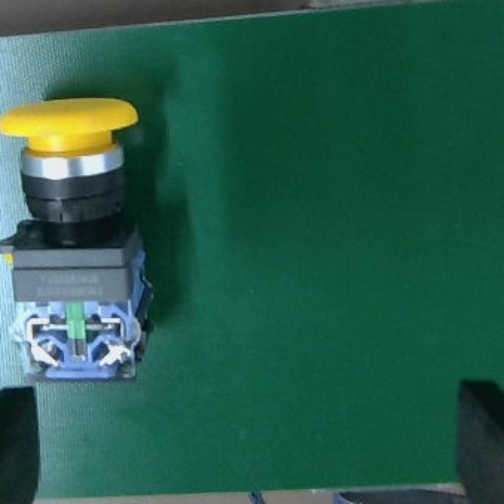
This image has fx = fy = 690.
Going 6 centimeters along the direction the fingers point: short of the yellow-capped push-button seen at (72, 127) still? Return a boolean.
False
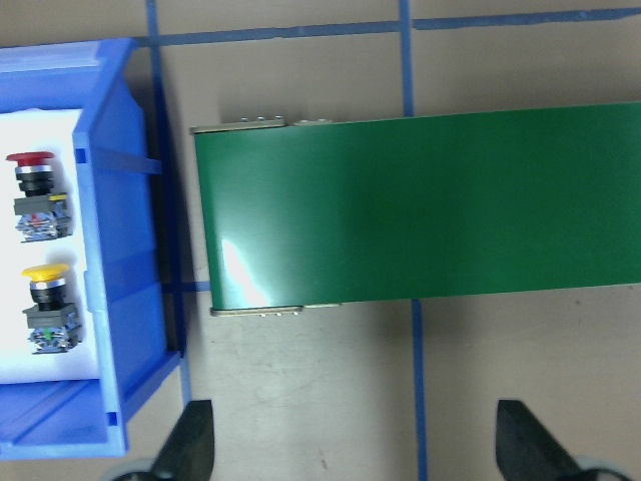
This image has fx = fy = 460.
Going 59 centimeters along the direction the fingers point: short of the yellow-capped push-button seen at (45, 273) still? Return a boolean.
False
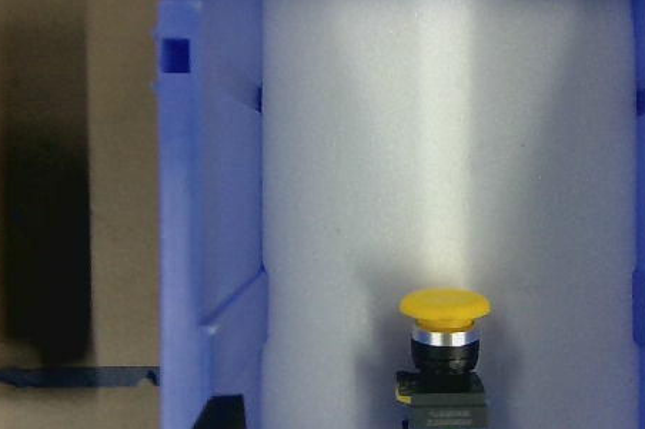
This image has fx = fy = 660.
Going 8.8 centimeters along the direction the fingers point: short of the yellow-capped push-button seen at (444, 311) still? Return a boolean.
True
